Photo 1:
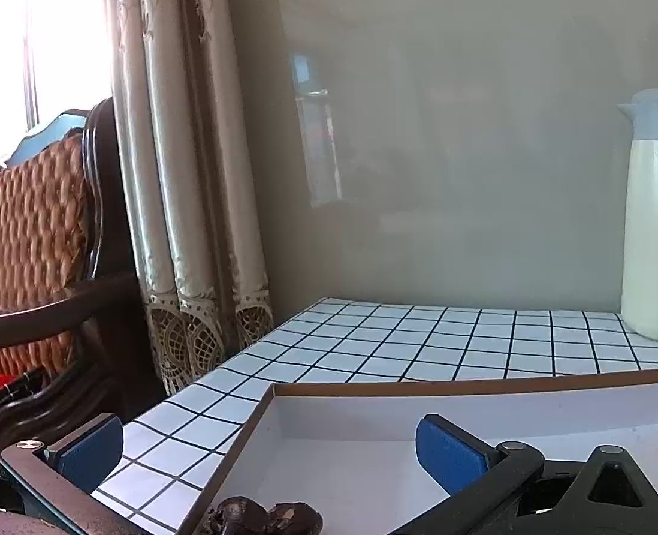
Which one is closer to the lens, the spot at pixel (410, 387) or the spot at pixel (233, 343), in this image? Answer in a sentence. For the spot at pixel (410, 387) versus the spot at pixel (233, 343), closer to the camera is the spot at pixel (410, 387).
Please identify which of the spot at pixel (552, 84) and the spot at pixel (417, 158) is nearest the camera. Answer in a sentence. Depth-wise, of the spot at pixel (552, 84) and the spot at pixel (417, 158), the nearer is the spot at pixel (552, 84).
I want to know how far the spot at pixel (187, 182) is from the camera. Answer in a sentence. Measured from the camera, the spot at pixel (187, 182) is 61.9 cm away.
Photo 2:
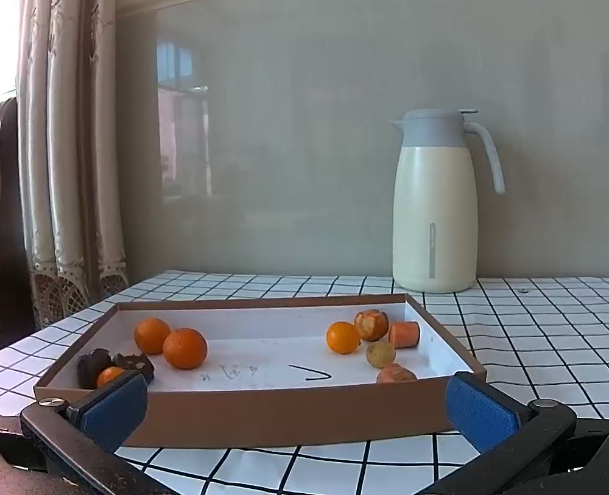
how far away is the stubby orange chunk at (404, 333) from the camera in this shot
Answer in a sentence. The estimated depth of the stubby orange chunk at (404, 333) from the camera is 45.8 cm.
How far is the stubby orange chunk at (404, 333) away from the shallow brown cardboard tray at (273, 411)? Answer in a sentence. Taking depth into account, the stubby orange chunk at (404, 333) and the shallow brown cardboard tray at (273, 411) are 20.6 cm apart.
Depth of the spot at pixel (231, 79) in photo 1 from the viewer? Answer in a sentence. From the lens, the spot at pixel (231, 79) in photo 1 is about 62.9 cm away.
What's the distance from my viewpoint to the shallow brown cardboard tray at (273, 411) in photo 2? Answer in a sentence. The scene depth at the shallow brown cardboard tray at (273, 411) in photo 2 is 29.5 cm.
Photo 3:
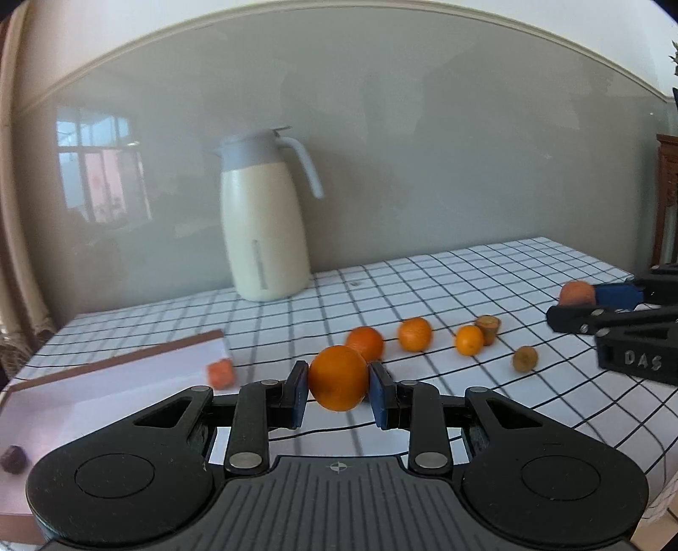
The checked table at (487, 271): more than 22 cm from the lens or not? yes
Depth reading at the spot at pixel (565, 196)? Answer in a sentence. The range from the camera to the spot at pixel (565, 196) is 65.7 cm.
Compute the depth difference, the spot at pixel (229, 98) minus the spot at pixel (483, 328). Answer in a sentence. The depth of the spot at pixel (229, 98) exceeds that of the spot at pixel (483, 328) by 16.4 cm.
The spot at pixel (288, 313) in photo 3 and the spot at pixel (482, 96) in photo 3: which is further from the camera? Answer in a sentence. Of the spot at pixel (288, 313) in photo 3 and the spot at pixel (482, 96) in photo 3, the camera is farther from the spot at pixel (482, 96) in photo 3.
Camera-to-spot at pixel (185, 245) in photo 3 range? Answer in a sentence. Measured from the camera, the spot at pixel (185, 245) in photo 3 is 57.3 cm away.
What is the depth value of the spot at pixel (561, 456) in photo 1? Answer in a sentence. The spot at pixel (561, 456) in photo 1 is at a depth of 25.4 cm.
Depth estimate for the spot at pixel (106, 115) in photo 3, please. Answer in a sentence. From the look of it, the spot at pixel (106, 115) in photo 3 is 44.6 cm from the camera.
